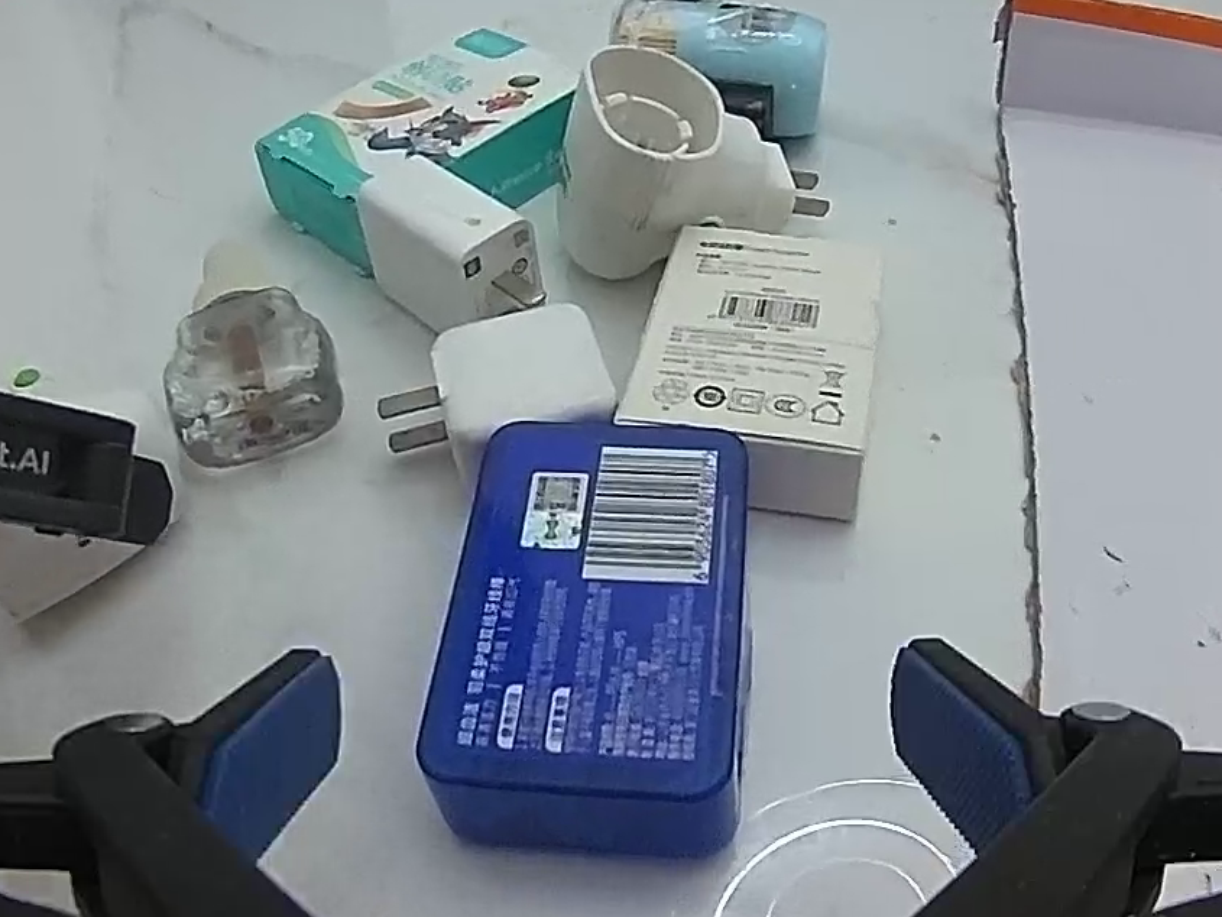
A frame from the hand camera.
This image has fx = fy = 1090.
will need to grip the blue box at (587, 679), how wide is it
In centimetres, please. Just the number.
5.8

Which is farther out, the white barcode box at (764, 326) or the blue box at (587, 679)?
white barcode box

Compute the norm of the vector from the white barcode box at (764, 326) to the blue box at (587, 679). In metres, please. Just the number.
0.109

